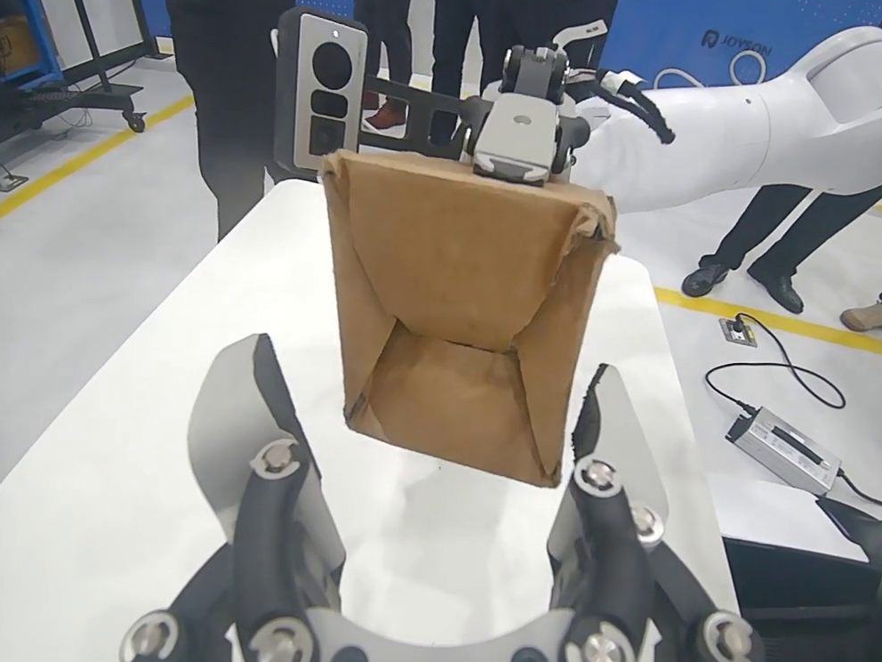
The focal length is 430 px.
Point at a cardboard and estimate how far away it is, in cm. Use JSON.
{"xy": [464, 278], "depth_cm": 11.2}
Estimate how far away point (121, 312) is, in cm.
123.9
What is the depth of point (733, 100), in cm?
28.3
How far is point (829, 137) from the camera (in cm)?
29.4
